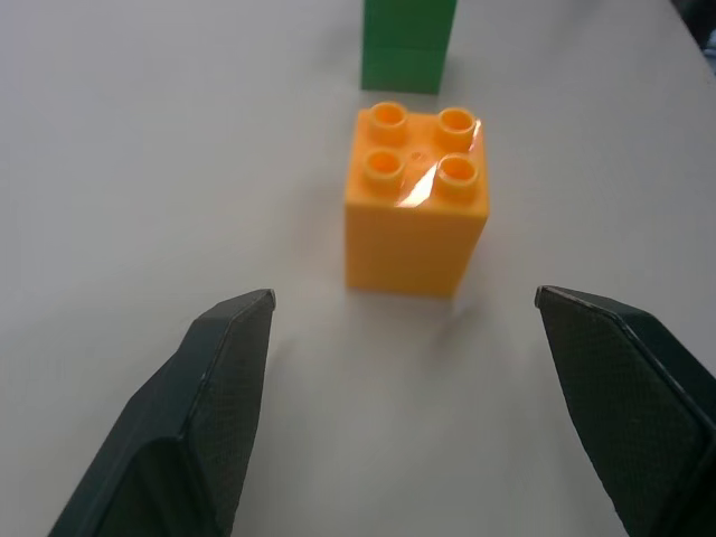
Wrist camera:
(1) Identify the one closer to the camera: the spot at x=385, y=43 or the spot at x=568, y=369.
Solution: spot at x=568, y=369
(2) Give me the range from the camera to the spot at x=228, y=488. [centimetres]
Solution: 6.7
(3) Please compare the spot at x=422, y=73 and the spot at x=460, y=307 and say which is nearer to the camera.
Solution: spot at x=460, y=307
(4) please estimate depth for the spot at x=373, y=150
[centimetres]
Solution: 10.1
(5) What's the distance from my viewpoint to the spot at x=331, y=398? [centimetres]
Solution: 10.4
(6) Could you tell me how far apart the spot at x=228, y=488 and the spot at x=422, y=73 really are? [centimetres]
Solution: 15.4
